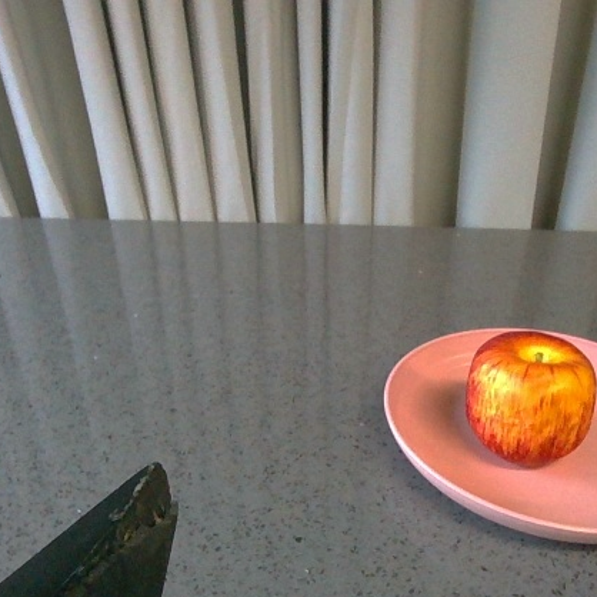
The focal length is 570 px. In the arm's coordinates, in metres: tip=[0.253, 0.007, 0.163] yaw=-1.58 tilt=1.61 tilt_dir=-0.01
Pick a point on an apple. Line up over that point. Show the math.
Apple: pixel (532, 396)
Spot straight below the gripper: below the image
Gap right in the image ≈ 0.088 m
Gap up in the image ≈ 0.167 m
Image right, in the arm's axes = (cos(yaw), sin(yaw)) = (cos(-1.58), sin(-1.58)) = (-0.009, -1.000)
Image up, in the arm's axes = (-sin(yaw), cos(yaw)) = (1.000, -0.009)
Move = gap right × image right + gap up × image up = 0.088 × (-0.009, -1.000) + 0.167 × (1.000, -0.009) = (0.166, -0.090) m
New position = tip + move = (0.253, 0.007) + (0.166, -0.090) = (0.419, -0.083) m
Length of the move = √(0.166² + (-0.090)²) = 0.189 m
Already lined up (within 0.02 m)? 0.189 ≥ 0.02, so no
